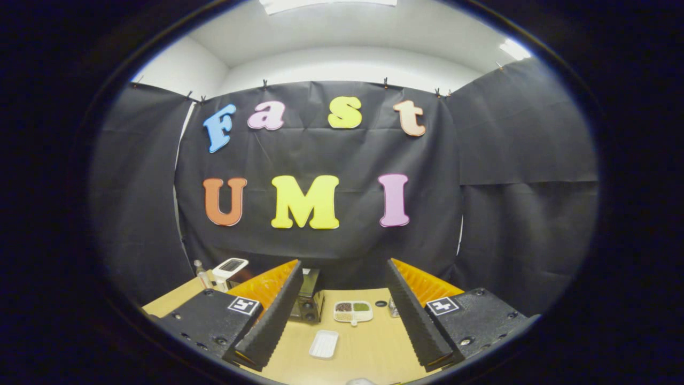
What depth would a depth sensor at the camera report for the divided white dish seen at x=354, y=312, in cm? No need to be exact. 54 cm
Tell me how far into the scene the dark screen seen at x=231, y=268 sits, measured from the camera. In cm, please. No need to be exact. 60 cm
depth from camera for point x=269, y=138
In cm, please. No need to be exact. 84 cm
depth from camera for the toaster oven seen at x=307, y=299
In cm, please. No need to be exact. 44 cm
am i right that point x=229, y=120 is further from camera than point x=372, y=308 yes
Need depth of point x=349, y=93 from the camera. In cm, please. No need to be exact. 86 cm
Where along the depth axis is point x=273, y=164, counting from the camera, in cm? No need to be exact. 84 cm
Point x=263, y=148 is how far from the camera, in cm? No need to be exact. 84 cm
